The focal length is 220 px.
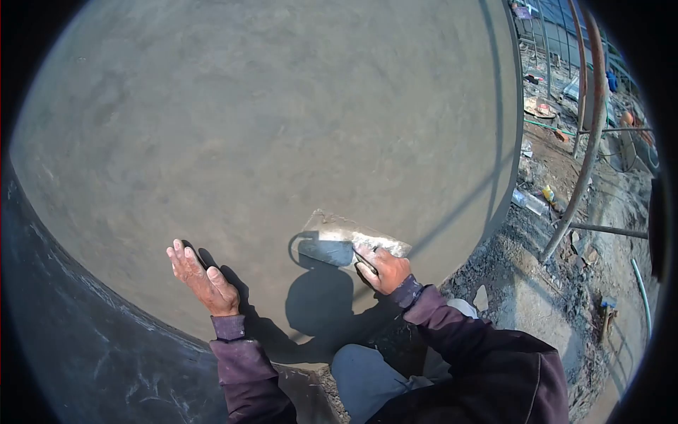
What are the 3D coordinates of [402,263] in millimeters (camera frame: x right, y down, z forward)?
(133, 68, 404)

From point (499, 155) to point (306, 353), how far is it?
0.92 meters

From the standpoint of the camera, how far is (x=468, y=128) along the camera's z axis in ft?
1.25

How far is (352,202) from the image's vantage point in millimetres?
360

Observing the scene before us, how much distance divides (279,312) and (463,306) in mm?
546

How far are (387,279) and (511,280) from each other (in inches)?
28.49

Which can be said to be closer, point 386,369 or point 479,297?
point 386,369

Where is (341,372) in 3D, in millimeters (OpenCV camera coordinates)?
(23, 433, 551)

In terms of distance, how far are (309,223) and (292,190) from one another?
65 mm

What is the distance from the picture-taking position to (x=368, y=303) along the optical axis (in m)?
0.61

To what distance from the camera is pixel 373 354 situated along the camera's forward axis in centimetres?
57.6

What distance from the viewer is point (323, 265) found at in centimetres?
42.1

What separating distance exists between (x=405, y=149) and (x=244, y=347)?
1.393 ft

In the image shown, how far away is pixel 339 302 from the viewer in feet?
1.76

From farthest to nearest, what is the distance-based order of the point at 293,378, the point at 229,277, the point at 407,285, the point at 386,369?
the point at 293,378, the point at 386,369, the point at 407,285, the point at 229,277

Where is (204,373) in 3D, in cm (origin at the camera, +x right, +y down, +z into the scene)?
(-28.4, 31.9, 33.3)

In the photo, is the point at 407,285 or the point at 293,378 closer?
the point at 407,285

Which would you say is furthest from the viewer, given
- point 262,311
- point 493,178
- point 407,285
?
point 493,178

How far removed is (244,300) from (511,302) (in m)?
0.95

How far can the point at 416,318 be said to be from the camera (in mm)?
358

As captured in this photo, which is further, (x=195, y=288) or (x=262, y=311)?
(x=262, y=311)

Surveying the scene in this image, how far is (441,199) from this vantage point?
1.560 feet

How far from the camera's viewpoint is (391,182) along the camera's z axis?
1.228 ft
